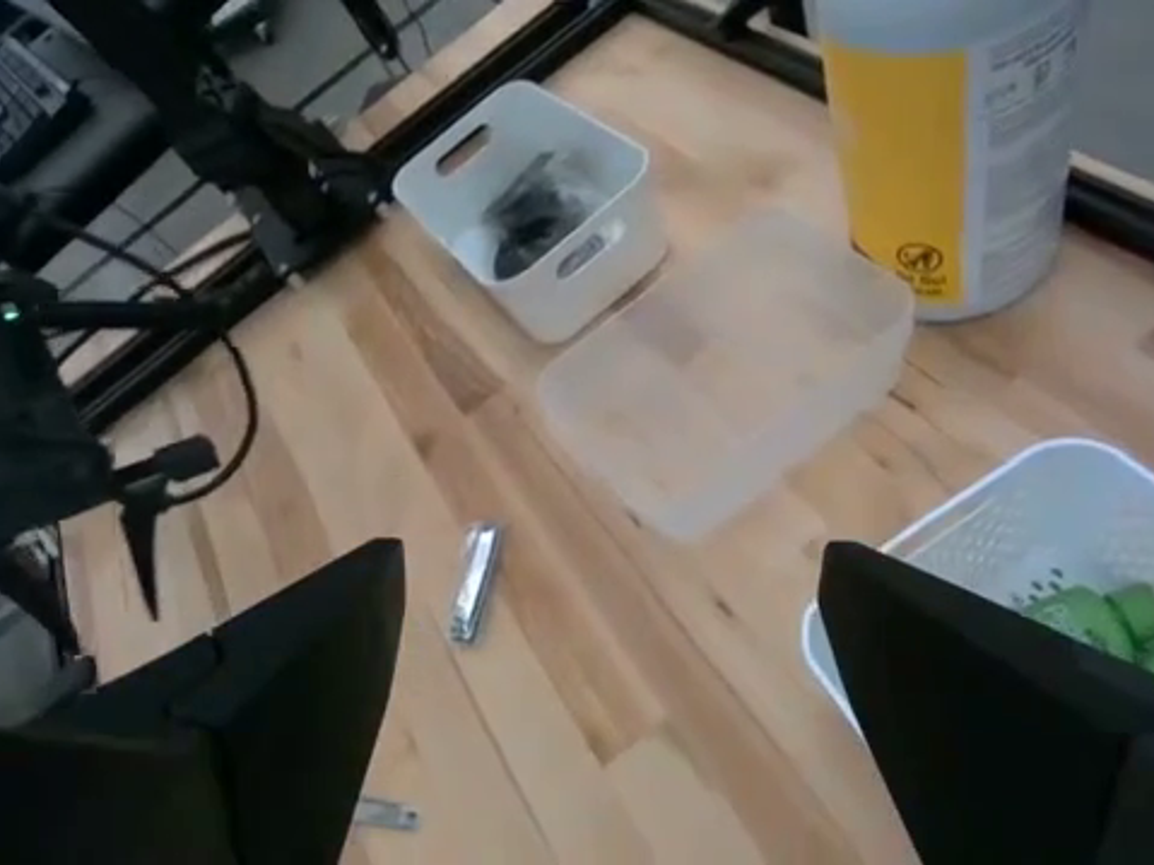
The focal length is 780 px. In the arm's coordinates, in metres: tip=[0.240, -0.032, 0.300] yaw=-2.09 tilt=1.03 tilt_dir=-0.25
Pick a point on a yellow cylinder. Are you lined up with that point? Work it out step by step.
Yellow cylinder: pixel (955, 148)
Going straight down, the gripper lands at: (847, 851)
Error right in the image ≈ 0.118 m
Error up in the image ≈ 0.263 m
Image right, in the arm's axes = (cos(yaw), sin(yaw)) = (cos(-2.09), sin(-2.09)) = (-0.496, -0.868)
Image up, in the arm's axes = (-sin(yaw), cos(yaw)) = (0.868, -0.496)
Move = error right * image right + error up * image up = 0.118 * (-0.496, -0.868) + 0.263 * (0.868, -0.496) = (0.170, -0.233) m
Target = tip + move = (0.240, -0.032) + (0.170, -0.233) = (0.410, -0.265) m
Distance to move = sqrt(0.170^2 + (-0.233)^2) = 0.288 m
Lined up (within 0.02 m)? 0.288 >= 0.02, so no
